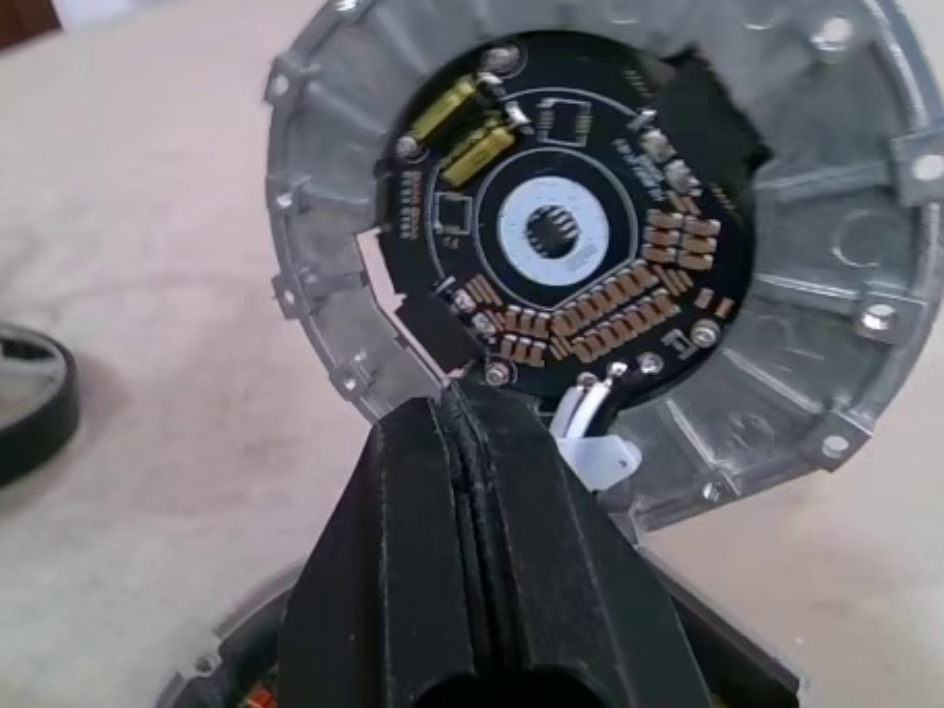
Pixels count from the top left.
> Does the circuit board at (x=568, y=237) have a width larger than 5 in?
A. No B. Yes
A
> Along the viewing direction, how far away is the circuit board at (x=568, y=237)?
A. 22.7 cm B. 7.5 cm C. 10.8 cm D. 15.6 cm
C
